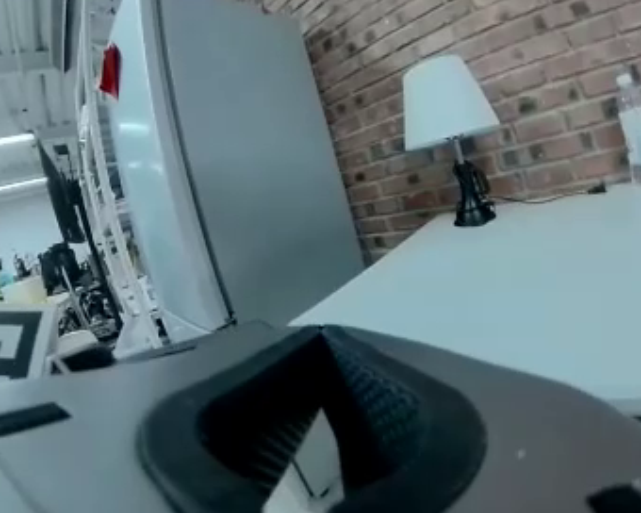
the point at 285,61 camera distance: 738 mm
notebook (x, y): not visible
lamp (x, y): 447,112
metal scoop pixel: no metal scoop visible
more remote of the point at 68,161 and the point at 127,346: the point at 68,161
